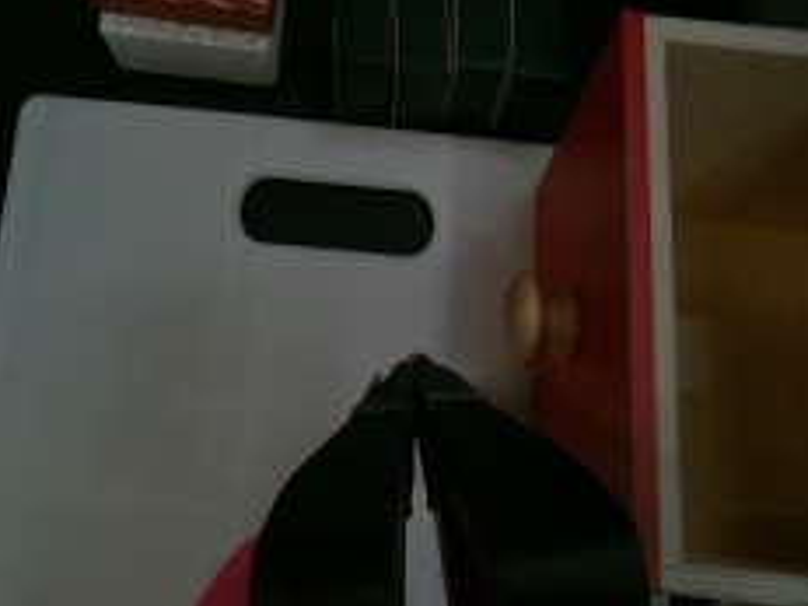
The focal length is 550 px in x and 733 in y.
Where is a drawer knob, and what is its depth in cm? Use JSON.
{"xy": [540, 324], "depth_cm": 17.8}
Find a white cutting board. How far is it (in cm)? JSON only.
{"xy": [148, 369], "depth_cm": 22.0}
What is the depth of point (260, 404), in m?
0.219
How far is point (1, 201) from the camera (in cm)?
23.1
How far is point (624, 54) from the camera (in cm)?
15.0
